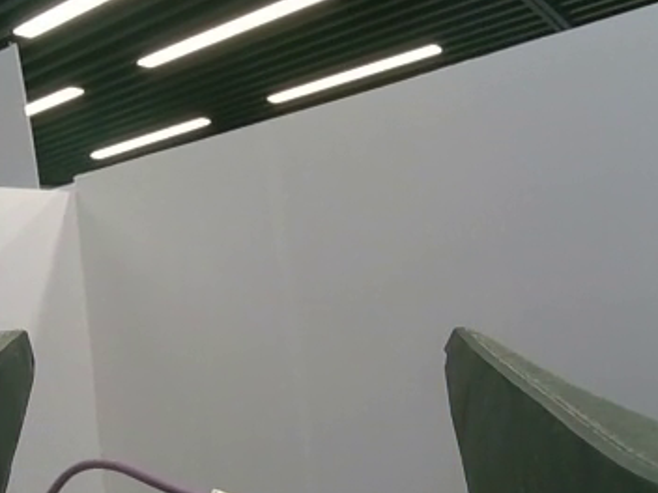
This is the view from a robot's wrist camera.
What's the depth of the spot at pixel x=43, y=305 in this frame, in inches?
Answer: Depth: 43 in.
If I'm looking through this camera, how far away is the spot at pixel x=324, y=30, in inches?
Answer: It's 143 in away.
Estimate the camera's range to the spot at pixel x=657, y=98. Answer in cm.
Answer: Roughly 77 cm from the viewpoint.
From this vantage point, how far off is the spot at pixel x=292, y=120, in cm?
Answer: Roughly 99 cm.
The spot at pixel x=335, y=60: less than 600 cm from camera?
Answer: Yes.
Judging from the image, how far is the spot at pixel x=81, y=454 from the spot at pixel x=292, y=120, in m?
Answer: Around 0.61 m.
